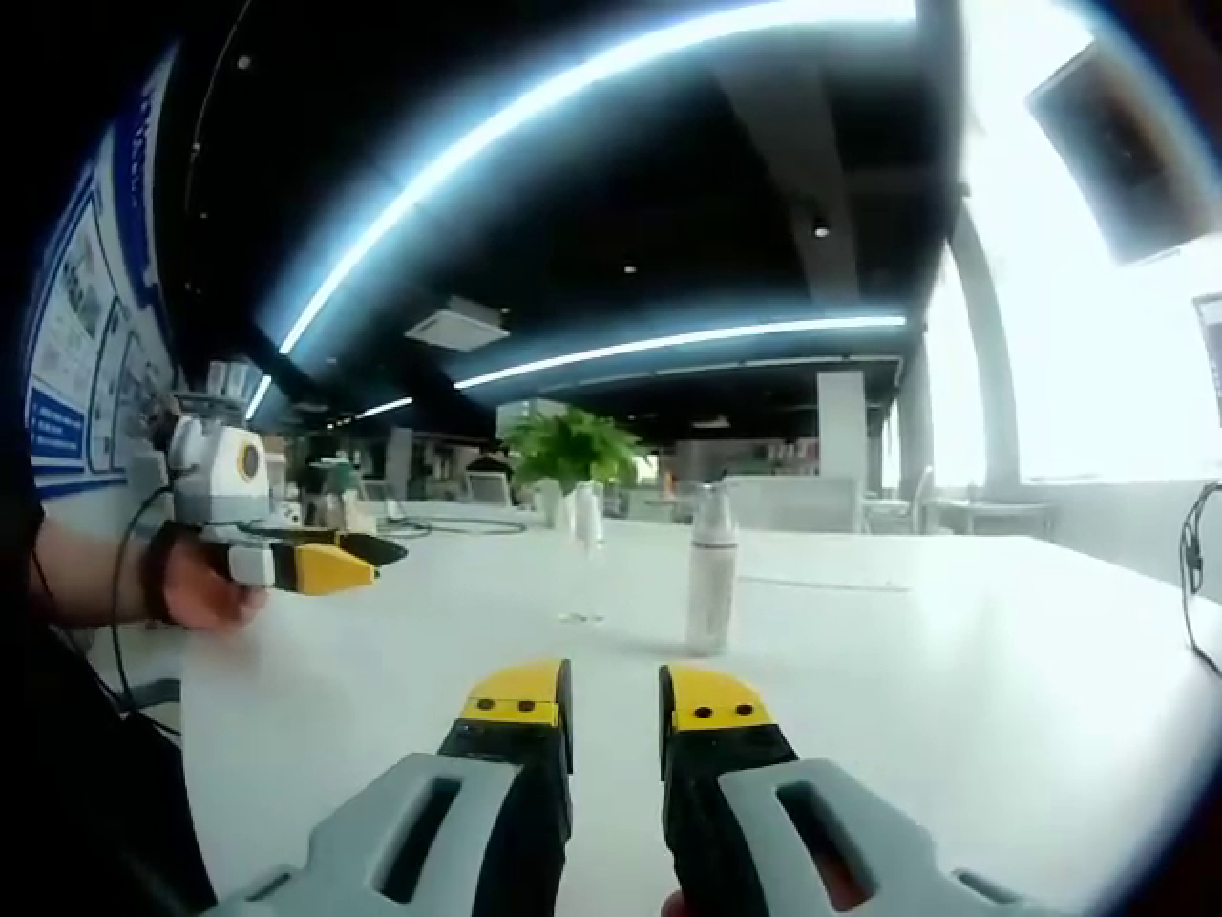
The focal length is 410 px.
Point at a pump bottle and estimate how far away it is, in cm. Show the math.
Pixel: (711, 570)
Endpoints: (690, 565), (736, 568)
Apparent span = √((736 − 690)² + (568 − 565)²) = 46 px
Physical span ≈ 3.3 cm
Distance = focal length × physical span / apparent span = 410 × 3.3 / 46 = 29.4 cm
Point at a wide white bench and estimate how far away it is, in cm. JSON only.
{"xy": [917, 667], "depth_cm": 20.4}
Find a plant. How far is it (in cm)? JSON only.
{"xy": [569, 449], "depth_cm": 96.8}
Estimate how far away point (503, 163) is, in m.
1.881
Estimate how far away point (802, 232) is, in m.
2.317
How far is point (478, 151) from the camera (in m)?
1.667
